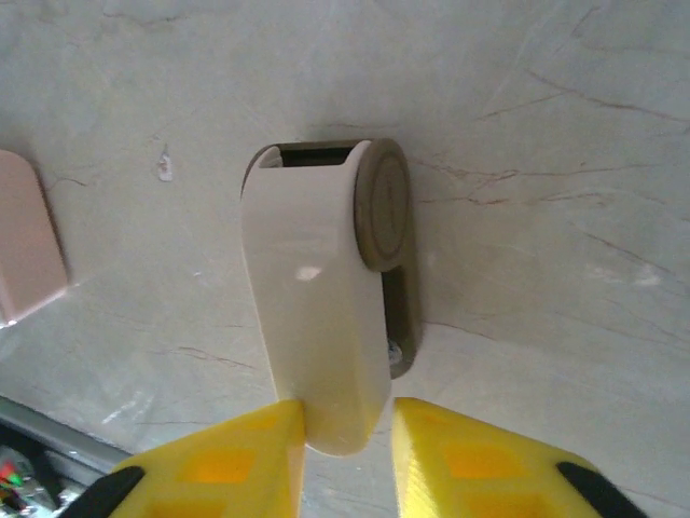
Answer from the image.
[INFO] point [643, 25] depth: 0.07 meters
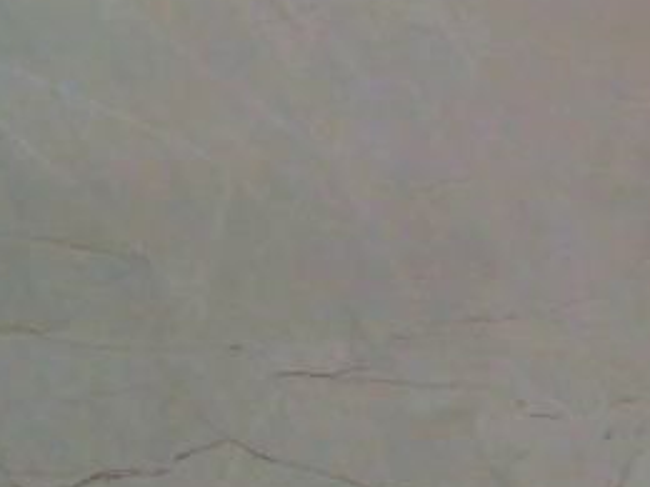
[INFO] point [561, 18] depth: 0.27 meters
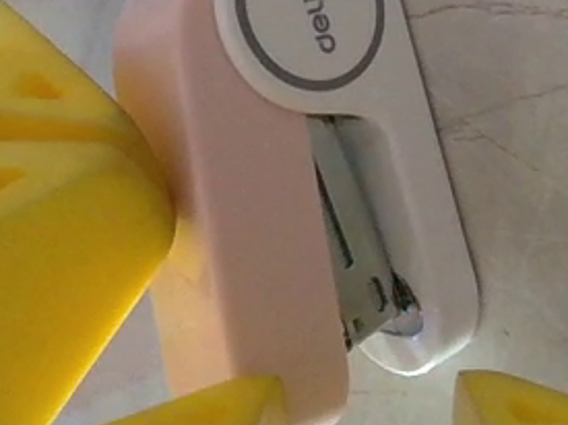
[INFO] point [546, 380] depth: 0.11 meters
